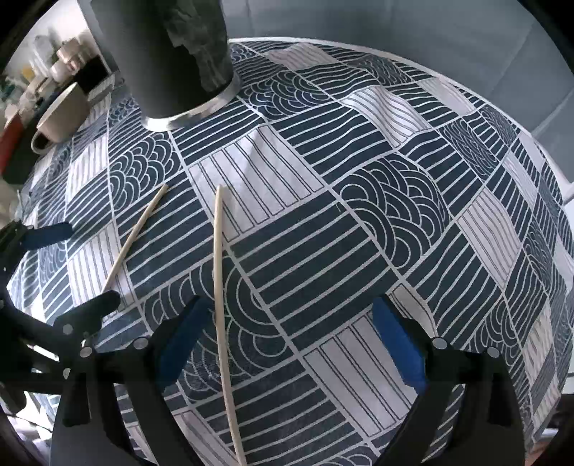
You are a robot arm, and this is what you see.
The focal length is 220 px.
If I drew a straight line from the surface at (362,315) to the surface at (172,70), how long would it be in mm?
Close to 221 mm.

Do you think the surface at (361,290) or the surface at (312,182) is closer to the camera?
The surface at (361,290) is closer.

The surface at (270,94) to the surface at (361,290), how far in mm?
About 187 mm.

